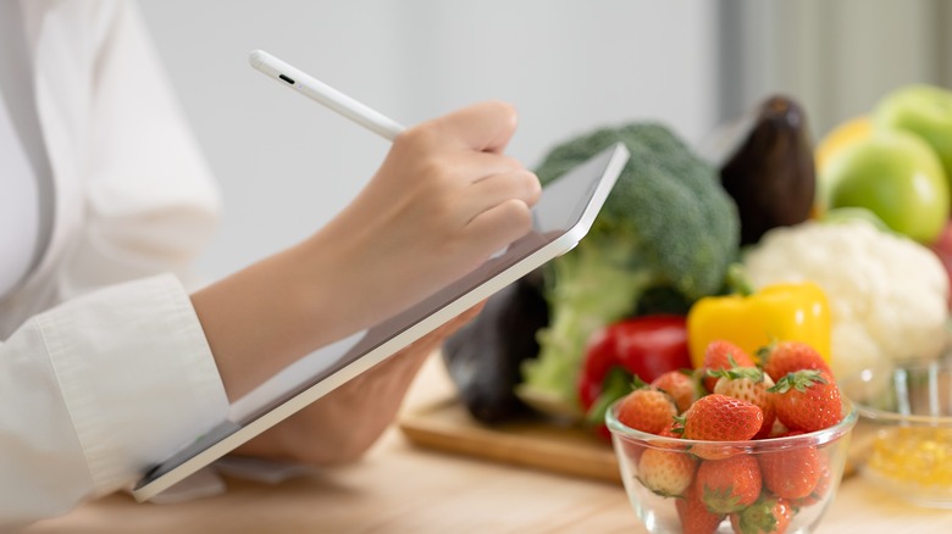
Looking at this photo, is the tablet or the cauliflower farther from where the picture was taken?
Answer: the cauliflower
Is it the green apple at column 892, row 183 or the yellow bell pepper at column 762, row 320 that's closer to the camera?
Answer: the yellow bell pepper
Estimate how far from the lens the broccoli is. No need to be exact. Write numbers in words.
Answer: nine hundred seventy-three millimetres
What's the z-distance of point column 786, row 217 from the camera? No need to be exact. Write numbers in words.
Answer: one thousand forty-three millimetres
